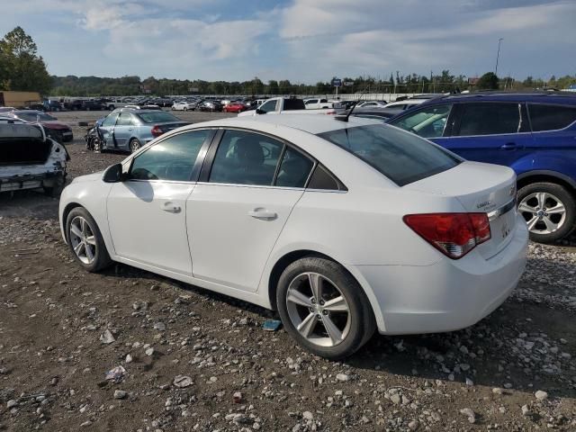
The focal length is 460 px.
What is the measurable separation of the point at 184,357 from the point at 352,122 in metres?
2.28

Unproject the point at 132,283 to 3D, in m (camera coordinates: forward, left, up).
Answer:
(4.69, 1.59, -0.69)

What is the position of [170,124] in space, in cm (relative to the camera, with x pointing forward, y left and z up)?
(1381, 355, 276)

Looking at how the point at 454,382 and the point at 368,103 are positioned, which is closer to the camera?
the point at 454,382

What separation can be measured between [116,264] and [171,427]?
288cm

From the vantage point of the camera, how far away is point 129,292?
14.7ft

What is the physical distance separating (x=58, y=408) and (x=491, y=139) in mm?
5484

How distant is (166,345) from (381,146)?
2.24 meters

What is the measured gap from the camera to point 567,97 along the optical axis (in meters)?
5.39

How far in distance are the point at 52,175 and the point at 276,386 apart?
7221 mm

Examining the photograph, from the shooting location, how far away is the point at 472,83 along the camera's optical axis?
52.8 meters

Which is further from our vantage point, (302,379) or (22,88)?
(22,88)

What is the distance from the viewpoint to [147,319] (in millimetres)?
3922

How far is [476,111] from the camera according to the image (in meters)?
6.10

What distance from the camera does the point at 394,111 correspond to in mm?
16484

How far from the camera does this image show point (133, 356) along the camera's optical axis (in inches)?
132

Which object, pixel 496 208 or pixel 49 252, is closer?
pixel 496 208

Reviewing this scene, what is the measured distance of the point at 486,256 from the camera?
282 cm

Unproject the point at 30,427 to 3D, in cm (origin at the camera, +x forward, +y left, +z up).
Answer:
(267, 151, -124)

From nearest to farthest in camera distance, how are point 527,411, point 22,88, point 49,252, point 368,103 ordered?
1. point 527,411
2. point 49,252
3. point 368,103
4. point 22,88

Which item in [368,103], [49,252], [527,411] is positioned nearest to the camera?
[527,411]

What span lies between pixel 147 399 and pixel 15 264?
339cm

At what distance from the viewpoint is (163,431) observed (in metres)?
2.61
